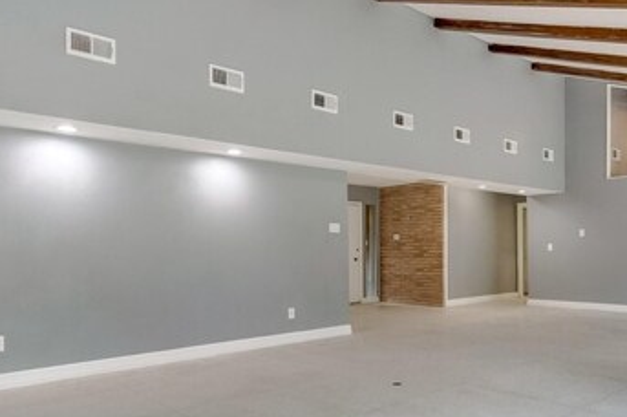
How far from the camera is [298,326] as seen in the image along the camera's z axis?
23.2 feet

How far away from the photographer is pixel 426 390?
4523mm

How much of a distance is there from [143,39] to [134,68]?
308 mm

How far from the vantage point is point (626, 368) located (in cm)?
507

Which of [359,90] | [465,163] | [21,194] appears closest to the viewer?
[21,194]

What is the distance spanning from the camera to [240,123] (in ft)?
19.1

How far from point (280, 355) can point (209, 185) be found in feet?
7.06

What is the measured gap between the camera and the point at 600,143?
9.80m

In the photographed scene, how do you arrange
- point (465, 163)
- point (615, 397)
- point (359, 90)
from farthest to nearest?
point (465, 163) → point (359, 90) → point (615, 397)

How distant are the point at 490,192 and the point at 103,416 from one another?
9.43 m

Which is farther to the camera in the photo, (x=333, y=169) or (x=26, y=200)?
(x=333, y=169)

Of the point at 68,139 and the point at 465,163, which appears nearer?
the point at 68,139

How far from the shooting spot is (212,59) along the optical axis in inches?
222

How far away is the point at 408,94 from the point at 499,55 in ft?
8.63

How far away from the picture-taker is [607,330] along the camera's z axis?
24.2 feet

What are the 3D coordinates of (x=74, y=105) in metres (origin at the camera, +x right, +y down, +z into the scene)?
(-2.02, -0.88, 4.79)

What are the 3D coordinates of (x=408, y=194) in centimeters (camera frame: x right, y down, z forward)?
(199, -27, 1073)

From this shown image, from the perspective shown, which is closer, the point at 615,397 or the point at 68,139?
the point at 615,397

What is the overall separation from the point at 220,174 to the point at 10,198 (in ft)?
7.02

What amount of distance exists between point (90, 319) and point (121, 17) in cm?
291

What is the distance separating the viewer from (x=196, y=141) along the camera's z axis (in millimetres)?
5685

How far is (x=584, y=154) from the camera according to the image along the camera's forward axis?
10.0 meters

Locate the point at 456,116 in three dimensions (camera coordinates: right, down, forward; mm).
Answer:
(2299, -1463, 8274)
